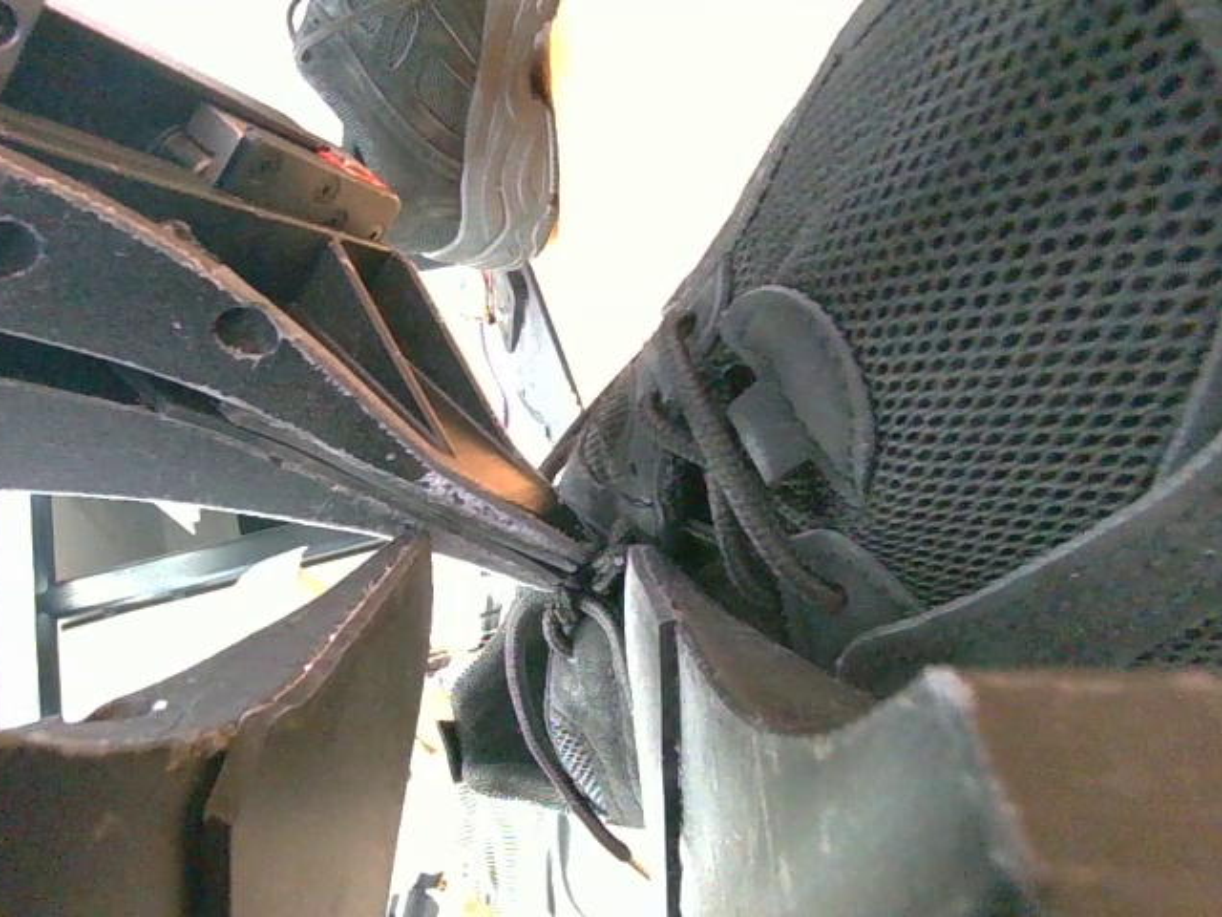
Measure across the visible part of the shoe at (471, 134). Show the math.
Real span ≈ 9.7 cm
Edge pixels: (344, 134), (554, 134)
Span in pixels = 554 - 344 = 210 px
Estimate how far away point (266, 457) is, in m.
0.13
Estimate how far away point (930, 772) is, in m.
0.03
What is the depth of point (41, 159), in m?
0.10
